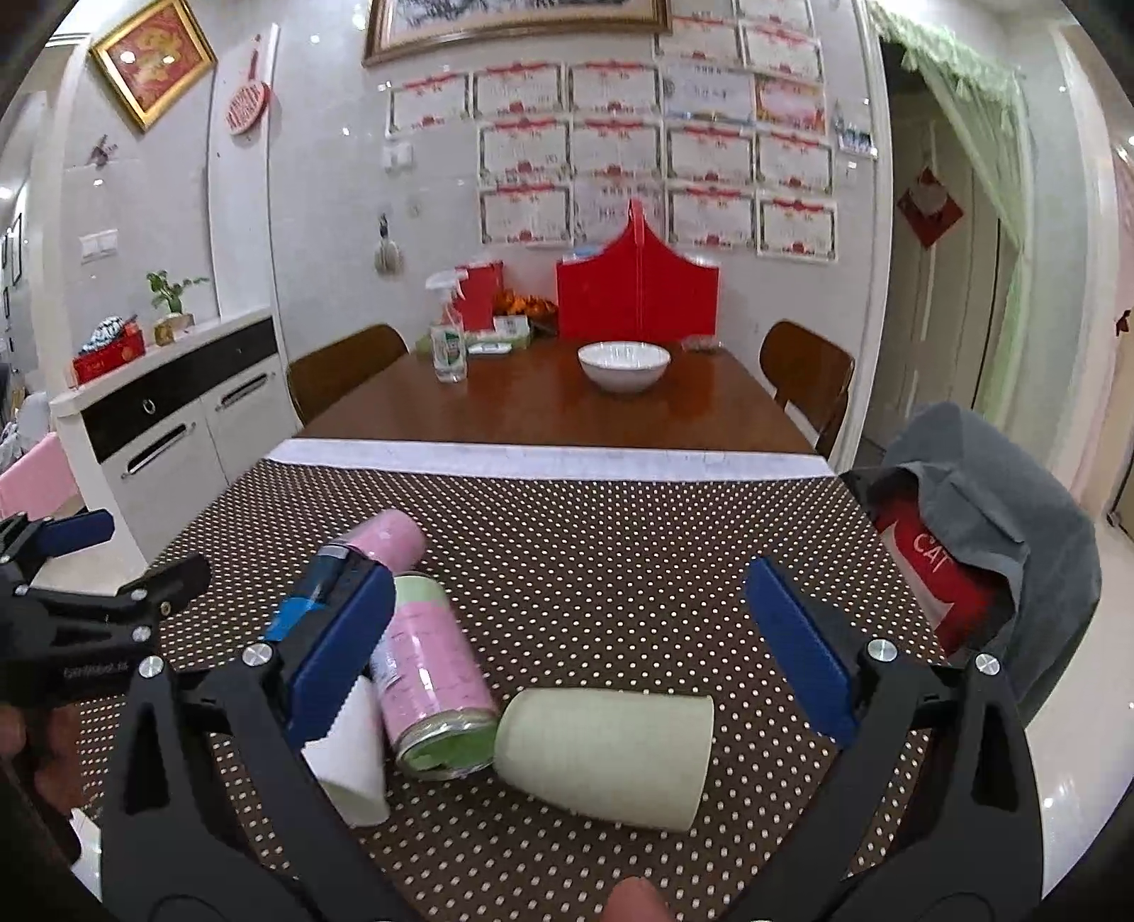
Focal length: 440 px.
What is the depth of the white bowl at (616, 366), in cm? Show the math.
Actual size ≈ 14.4 cm
Edge pixels: (582, 367), (665, 367)
Apparent size = 665 - 582 = 83 px
Distance = focal length · actual size / apparent size = 440 · 14.4 / 83 = 76.3 cm
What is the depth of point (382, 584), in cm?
10.3
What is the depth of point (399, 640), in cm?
23.0
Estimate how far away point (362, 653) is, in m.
0.087
